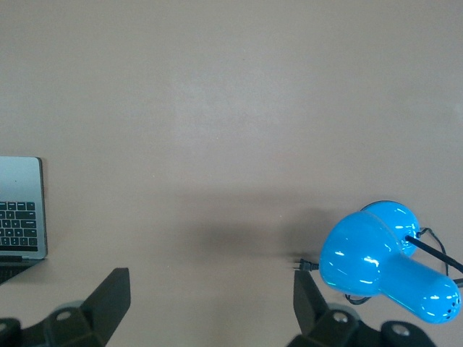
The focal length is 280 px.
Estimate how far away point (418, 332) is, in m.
0.09
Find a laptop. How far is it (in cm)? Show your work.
Position in the image: (23, 236)
Edges: (23, 157), (23, 270)
Apparent span = 270 − 157 = 113 px
True span ≈ 22.8 cm
Distance from the camera = focal length × true span / apparent span = 280 × 22.8 / 113 = 56.5 cm
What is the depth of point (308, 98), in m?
0.55
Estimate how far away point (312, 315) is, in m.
0.11
